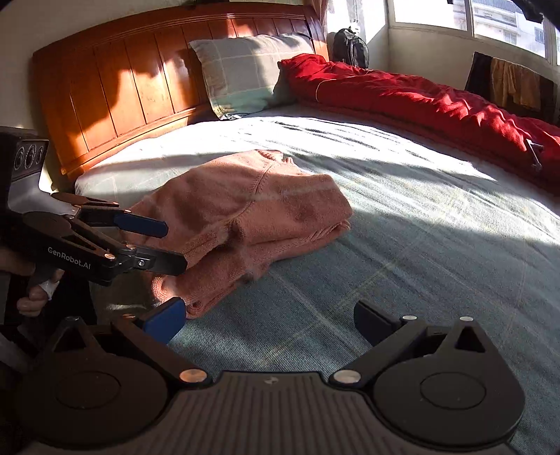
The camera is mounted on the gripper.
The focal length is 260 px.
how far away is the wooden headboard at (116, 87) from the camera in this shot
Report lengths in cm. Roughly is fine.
71
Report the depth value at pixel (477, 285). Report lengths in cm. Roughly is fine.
23
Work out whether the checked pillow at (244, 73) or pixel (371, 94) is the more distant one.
checked pillow at (244, 73)
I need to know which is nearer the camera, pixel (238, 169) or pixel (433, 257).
pixel (433, 257)
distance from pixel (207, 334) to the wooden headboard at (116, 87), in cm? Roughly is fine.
95
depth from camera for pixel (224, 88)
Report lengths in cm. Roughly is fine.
87
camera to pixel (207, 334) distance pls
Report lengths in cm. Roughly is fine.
23
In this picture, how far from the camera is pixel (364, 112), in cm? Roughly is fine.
77
